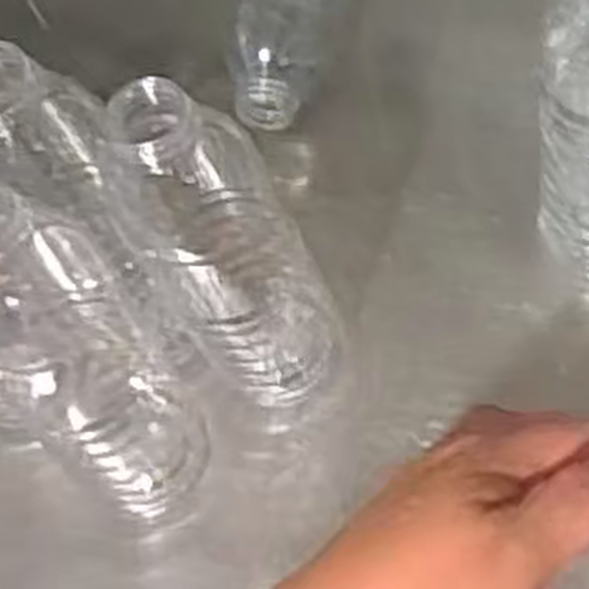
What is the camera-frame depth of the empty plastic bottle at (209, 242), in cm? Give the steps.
Edge pixels: (145, 76), (308, 400)
Physical span across the view ≈ 14.8 cm
Span in the image = √((308 - 145)² + (400 - 76)²) = 363 px
Focal length ≈ 1180 px
Distance = focal length · physical span / span in the image = 1180 · 14.8 / 363 = 48.1 cm
